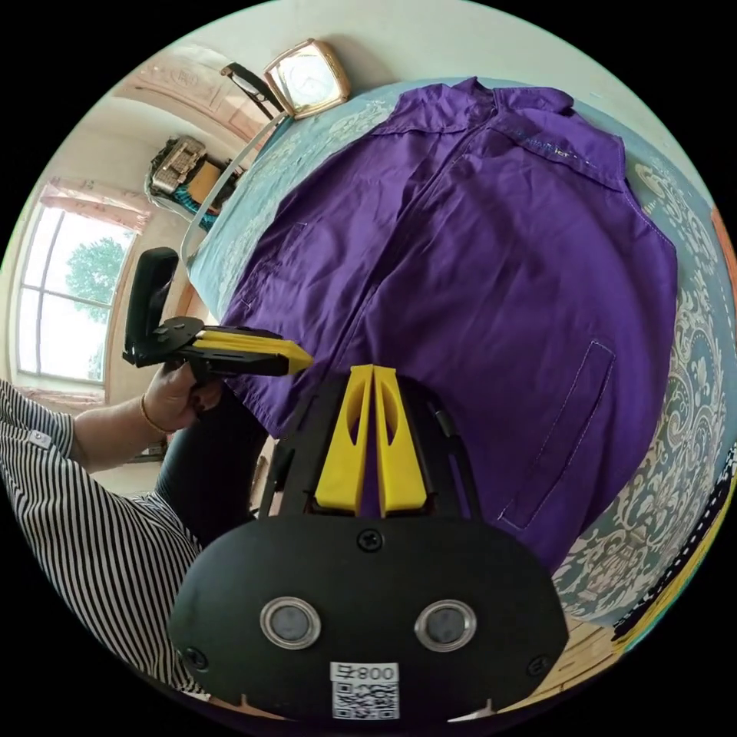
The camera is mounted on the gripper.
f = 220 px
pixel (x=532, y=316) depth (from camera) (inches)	6
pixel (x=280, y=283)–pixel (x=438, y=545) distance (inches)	14
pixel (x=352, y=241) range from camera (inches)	10
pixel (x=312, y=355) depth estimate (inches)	10
